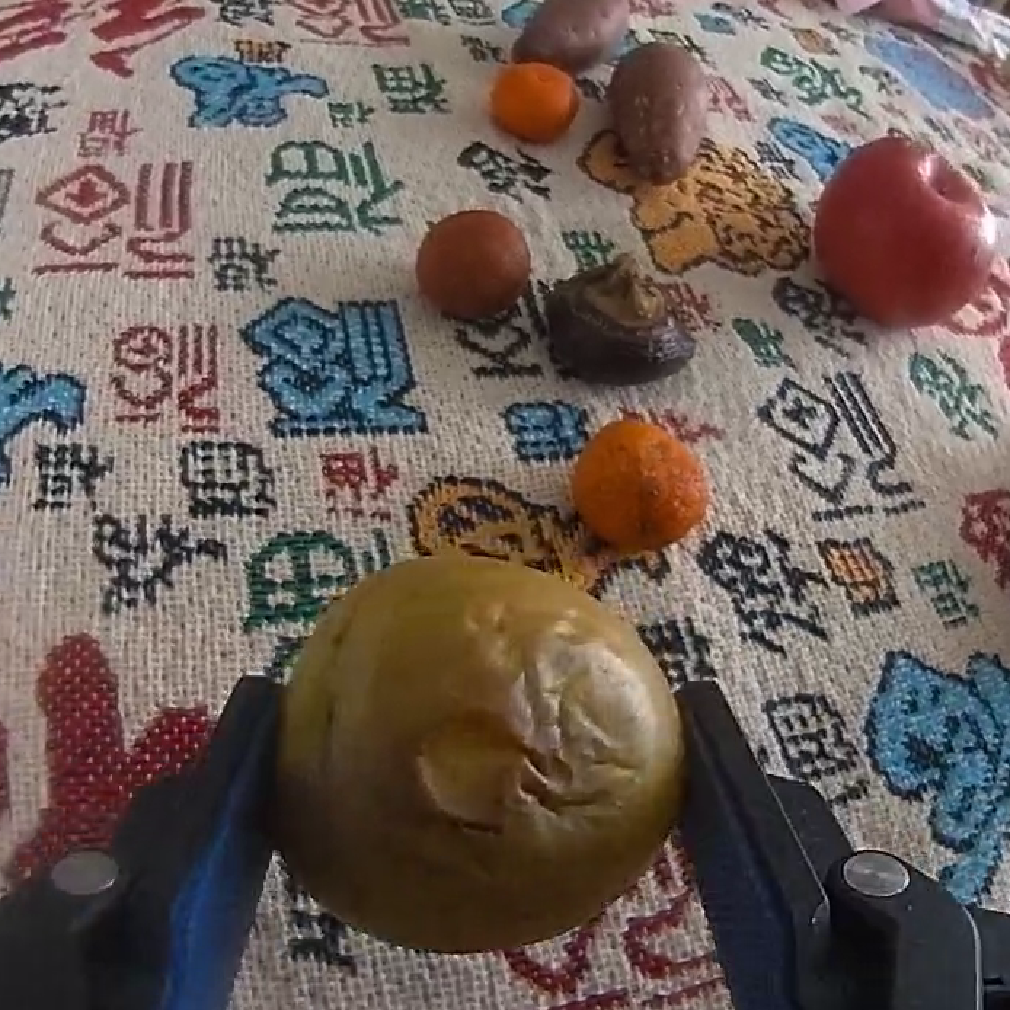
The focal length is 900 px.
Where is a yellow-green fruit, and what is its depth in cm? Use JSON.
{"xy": [480, 763], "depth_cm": 8.7}
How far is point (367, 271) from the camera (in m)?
0.261
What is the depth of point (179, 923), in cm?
7.0
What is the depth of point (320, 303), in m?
0.250
